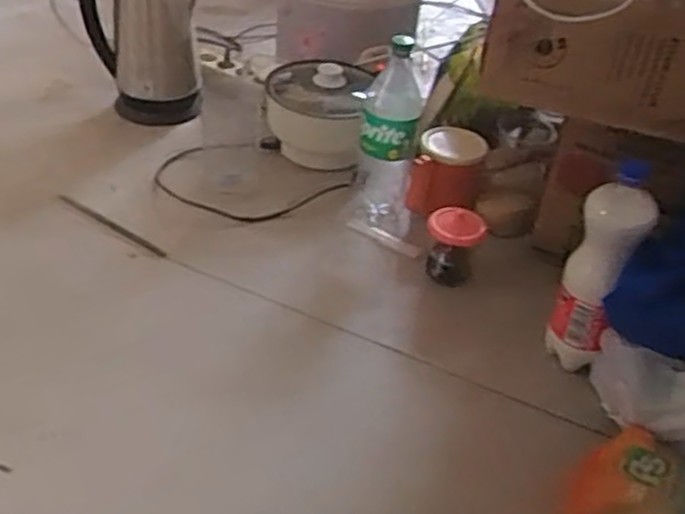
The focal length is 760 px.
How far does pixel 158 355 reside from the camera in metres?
0.98

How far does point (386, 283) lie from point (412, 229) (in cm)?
15.9

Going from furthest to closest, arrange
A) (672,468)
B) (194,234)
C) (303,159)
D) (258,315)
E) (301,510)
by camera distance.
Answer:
(303,159), (194,234), (258,315), (301,510), (672,468)

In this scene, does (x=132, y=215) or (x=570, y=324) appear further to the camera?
(x=132, y=215)

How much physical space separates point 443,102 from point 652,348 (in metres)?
0.61

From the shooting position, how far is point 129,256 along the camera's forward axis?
1.06 m

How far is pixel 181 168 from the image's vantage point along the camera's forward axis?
1.20 metres

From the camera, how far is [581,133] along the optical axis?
3.187ft

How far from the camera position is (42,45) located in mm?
1828

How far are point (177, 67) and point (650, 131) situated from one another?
2.505 feet

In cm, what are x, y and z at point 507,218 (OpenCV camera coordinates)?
(26.5, -6.1, 122.2)

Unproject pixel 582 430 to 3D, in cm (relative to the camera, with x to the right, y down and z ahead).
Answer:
(26.7, 19.3, 84.2)

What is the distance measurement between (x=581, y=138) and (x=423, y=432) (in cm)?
43.0

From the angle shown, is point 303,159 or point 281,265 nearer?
point 281,265

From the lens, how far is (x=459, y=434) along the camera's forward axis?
0.83 m

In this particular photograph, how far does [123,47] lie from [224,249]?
443 mm

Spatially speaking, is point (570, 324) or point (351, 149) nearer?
point (570, 324)

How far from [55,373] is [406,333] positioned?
0.45m

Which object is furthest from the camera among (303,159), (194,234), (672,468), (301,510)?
(303,159)

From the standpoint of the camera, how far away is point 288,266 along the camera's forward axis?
1.06 m

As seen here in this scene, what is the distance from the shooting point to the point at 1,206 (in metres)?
1.12

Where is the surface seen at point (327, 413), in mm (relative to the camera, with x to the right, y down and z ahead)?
(-18, 185, 892)

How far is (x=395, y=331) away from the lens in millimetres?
970
